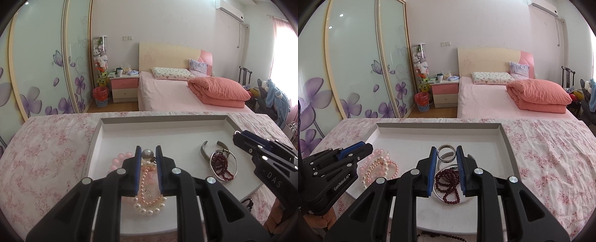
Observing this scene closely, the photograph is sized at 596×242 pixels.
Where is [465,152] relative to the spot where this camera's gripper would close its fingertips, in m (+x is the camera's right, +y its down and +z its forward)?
(0.034, 0.025, 0.087)

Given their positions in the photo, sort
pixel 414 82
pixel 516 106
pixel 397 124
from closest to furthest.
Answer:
pixel 397 124 < pixel 516 106 < pixel 414 82

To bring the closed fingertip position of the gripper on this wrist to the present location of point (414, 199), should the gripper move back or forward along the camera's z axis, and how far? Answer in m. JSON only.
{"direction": "back", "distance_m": 0.074}

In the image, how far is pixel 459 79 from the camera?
72.89 inches

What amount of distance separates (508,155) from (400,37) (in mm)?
2116

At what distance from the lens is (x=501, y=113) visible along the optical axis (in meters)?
0.894

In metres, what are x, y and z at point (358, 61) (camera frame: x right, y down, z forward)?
(-0.896, -0.608, 0.800)

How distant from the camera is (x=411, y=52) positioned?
1.799m

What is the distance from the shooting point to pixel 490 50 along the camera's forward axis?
1604mm

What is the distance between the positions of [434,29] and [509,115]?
6.205ft

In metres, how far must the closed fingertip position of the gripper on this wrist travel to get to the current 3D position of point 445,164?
0.077

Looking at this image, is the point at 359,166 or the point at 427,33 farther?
the point at 427,33

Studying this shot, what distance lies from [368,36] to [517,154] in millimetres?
1595

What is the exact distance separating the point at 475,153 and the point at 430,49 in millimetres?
2111

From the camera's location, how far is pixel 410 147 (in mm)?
240

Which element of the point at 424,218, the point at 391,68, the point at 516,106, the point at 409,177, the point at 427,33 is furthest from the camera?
the point at 427,33

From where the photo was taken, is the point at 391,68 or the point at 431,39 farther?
the point at 431,39

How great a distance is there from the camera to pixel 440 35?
1628 millimetres

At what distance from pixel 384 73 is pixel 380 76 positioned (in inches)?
3.77

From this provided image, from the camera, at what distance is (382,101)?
1.262 m

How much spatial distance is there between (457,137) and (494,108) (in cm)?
83.4

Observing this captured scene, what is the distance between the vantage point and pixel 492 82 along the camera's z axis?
1.484m

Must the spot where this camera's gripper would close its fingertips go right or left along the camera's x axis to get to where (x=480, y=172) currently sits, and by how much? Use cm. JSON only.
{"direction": "right", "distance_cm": 2.4}

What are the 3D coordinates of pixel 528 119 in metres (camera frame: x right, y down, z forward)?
(0.247, -0.003, 0.282)

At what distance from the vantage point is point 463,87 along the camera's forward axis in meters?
1.492

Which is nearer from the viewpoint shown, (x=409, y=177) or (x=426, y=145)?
(x=409, y=177)

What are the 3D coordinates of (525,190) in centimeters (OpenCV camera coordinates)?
(5.2, 4.5, 5.2)
